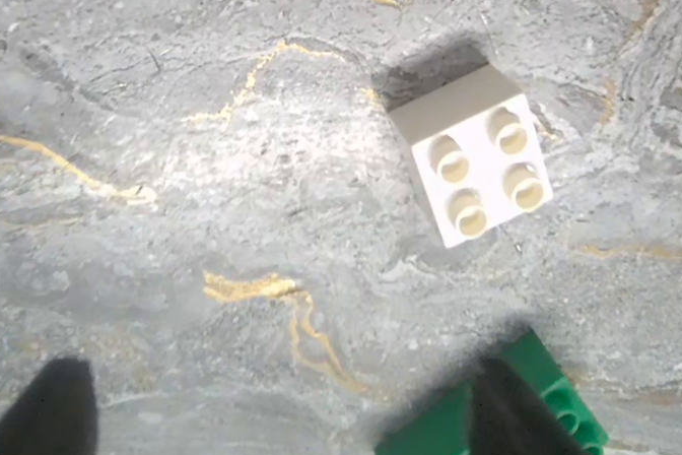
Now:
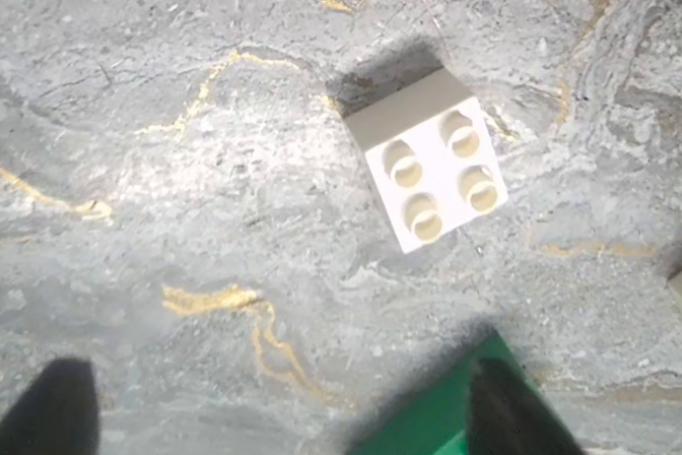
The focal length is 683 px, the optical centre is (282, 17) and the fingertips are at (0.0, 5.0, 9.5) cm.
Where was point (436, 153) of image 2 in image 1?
[483, 149]
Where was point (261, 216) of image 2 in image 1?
[303, 207]
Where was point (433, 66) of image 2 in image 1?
[479, 62]
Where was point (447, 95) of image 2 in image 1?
[494, 92]
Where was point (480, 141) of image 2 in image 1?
[527, 138]
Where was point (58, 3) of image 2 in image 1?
out of view
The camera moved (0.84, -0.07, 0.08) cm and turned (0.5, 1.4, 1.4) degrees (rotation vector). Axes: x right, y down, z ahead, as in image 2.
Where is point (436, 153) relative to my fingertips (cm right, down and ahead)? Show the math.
Match in image 1: (483, 149)
Lens distortion: small
Without the rotation = (483, 149) rotated by (-0.5, -1.4, -1.4) degrees = (469, 150)
Shift in x = 469 − 436 = 33 px
Pixels from centre = 469 − 282 = 187 px
Depth = (focal length × move right − pixels from centre × move ahead) ÷ shift = (683 × 0.84 − 187 × 0.08) ÷ 33 = (573.72 − 14.96) ÷ 33 = 558.76 ÷ 33 = 16.9 cm
Right of the camera ≈ 3.8 cm
Down from the camera ≈ 3.2 cm
Offset = (right, down, depth) − fingertips = (3.8, 3.2, 16.9) − (0.0, 5.0, 9.5) = (3.8, -1.8, 7.4) cm
Between the fingers? no
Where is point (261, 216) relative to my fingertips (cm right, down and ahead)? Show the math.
Match in image 1: (303, 207)
Lens distortion: small
Without the rotation = (303, 207) rotated by (-0.5, -1.4, -1.4) degrees = (291, 213)
Shift in x = 291 − 261 = 30 px
Pixels from centre = 291 − 282 = 9 px
Depth = (focal length × move right − pixels from centre × move ahead) ÷ shift = (683 × 0.84 − 9 × 0.08) ÷ 30 = (573.72 − 0.72) ÷ 30 = 573 ÷ 30 = 19.1 cm
Right of the camera ≈ -0.6 cm
Down from the camera ≈ 5.2 cm
Offset = (right, down, depth) − fingertips = (-0.6, 5.2, 19.1) − (0.0, 5.0, 9.5) = (-0.6, 0.2, 9.6) cm
Between the fingers? no
